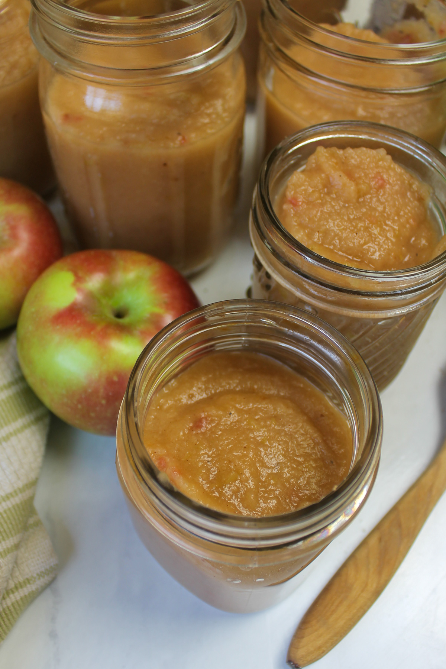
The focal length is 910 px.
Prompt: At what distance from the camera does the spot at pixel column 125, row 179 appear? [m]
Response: Maybe 0.386 m.

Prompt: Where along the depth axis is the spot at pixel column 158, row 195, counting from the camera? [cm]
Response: 39.4 cm.

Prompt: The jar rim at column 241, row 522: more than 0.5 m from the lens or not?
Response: nope

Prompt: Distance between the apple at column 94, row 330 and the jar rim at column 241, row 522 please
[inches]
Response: roughly 4.8 in

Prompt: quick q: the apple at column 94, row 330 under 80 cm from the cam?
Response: yep

